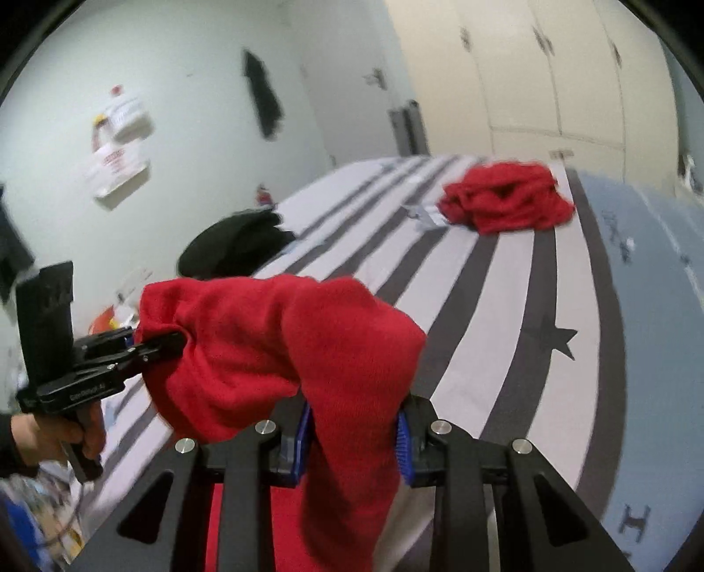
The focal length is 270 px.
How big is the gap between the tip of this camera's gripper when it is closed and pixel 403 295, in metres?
0.244

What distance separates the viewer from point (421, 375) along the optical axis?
26.0 cm

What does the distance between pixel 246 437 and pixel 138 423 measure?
0.407 m

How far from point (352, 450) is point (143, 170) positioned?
1997 millimetres

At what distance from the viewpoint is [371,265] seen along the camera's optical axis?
0.434 m

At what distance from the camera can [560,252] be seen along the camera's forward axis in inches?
12.91

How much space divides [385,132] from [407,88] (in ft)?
1.468

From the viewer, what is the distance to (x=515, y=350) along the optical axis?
9.61 inches

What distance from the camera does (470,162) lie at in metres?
0.735

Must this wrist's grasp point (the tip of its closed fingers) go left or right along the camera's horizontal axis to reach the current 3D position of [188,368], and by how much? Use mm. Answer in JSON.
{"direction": "left", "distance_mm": 120}

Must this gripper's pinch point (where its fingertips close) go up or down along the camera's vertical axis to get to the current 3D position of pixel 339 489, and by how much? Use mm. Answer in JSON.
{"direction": "down", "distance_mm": 37}

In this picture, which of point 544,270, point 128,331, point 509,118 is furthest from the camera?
point 509,118

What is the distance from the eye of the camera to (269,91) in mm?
1684

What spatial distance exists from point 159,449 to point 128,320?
4.337ft

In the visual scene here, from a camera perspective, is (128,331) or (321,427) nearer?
(321,427)

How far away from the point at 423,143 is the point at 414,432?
5.835 feet

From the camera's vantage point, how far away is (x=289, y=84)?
5.926ft

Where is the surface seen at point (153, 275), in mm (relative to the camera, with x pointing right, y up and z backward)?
(-1352, 197, -1470)

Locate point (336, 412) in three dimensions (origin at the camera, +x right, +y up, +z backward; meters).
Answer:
(-0.006, -0.036, -0.086)

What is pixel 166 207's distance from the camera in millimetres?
1434

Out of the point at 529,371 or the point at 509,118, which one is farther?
the point at 509,118

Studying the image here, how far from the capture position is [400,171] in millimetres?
803

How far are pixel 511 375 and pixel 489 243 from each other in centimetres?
24.8

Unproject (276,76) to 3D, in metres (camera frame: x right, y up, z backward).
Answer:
(-0.676, 2.003, -1.682)

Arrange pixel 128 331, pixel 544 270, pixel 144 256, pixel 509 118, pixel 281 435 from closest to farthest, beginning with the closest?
pixel 281 435, pixel 128 331, pixel 544 270, pixel 509 118, pixel 144 256

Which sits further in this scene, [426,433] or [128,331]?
[128,331]

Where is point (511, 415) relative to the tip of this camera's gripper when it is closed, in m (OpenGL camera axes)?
(0.139, -0.062, -0.067)
